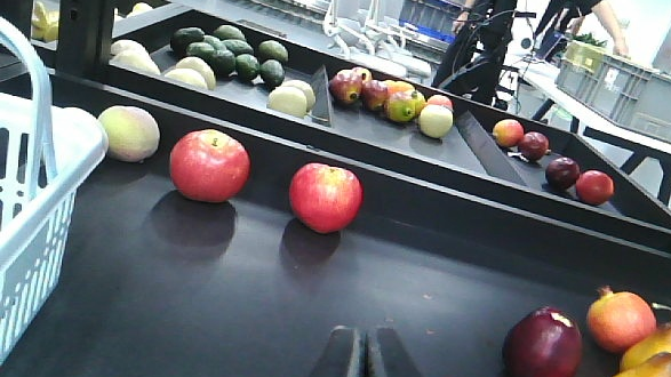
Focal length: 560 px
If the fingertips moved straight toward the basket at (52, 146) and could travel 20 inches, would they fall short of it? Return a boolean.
false

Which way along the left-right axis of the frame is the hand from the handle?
right

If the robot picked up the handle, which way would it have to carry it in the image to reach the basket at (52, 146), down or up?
down

